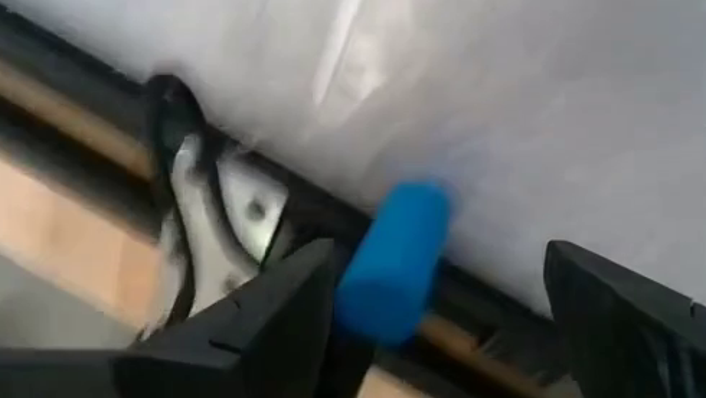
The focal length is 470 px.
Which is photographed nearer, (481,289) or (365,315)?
(365,315)

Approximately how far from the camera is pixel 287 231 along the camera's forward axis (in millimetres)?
202

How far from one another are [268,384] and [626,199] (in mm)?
149

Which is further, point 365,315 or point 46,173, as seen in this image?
point 46,173

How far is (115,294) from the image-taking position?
31.8cm

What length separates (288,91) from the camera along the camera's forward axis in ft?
0.624

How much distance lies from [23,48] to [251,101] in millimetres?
104

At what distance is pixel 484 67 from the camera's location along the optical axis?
0.515 ft

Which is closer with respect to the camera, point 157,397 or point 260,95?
point 157,397

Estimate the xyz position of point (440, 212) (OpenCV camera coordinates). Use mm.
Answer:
(35, 5, 183)

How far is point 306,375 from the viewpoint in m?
0.088

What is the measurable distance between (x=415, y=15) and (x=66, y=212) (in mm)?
229

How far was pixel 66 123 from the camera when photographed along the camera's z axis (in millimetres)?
231

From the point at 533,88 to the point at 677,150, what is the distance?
53mm

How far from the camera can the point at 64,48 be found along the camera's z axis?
8.32 inches

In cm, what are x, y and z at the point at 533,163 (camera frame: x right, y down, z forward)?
(6.8, -1.3, 16.9)

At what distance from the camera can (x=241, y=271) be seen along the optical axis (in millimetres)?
212

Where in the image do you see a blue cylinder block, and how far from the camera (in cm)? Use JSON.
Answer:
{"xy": [392, 263], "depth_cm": 15.7}
